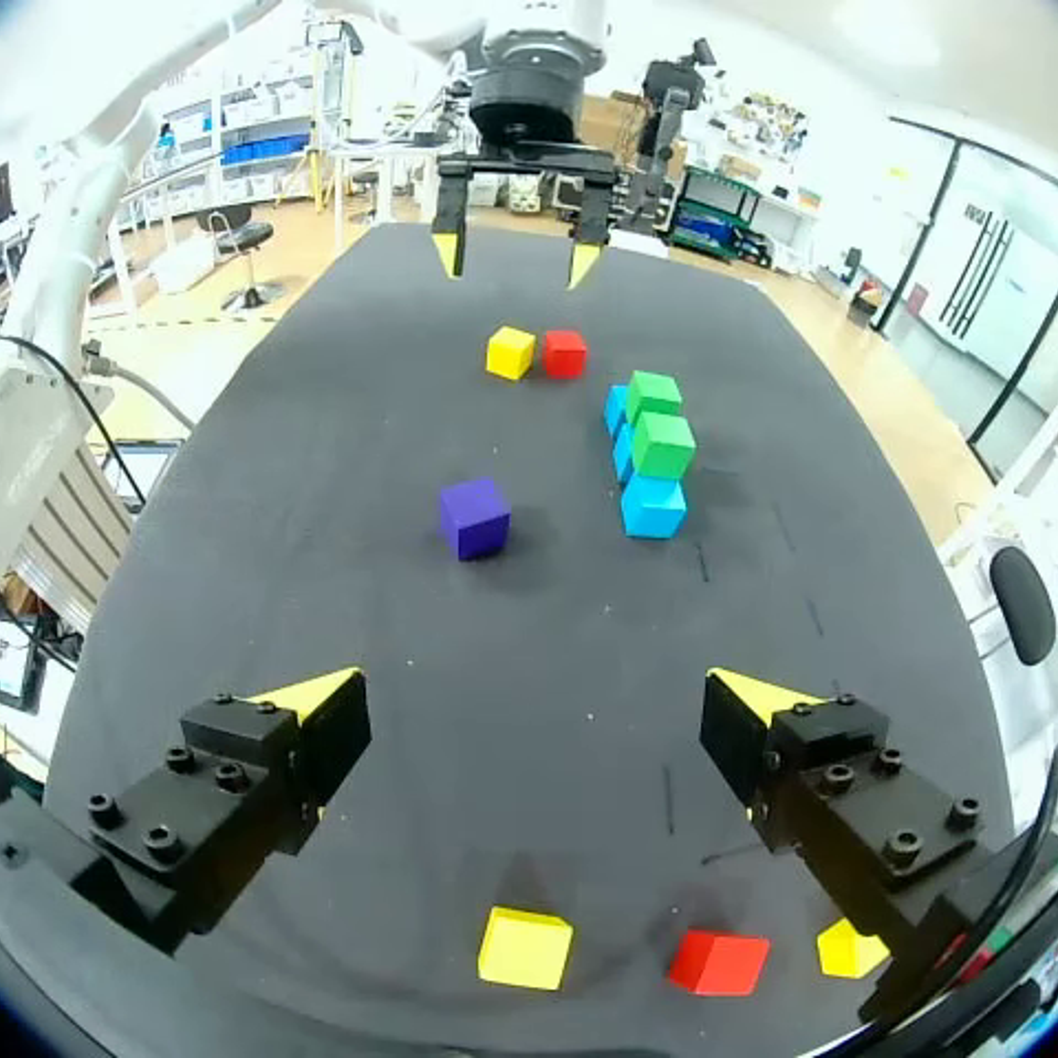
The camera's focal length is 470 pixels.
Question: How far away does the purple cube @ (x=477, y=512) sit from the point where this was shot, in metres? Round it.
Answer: It's 0.25 m away.

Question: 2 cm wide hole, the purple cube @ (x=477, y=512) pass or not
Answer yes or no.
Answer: No.

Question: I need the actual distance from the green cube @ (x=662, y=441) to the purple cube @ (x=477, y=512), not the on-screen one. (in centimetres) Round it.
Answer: Straight line: 11 cm.

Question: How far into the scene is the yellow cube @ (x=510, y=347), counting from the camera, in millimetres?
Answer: Depth: 360 mm.

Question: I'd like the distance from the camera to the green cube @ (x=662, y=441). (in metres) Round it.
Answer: Depth: 0.26 m.

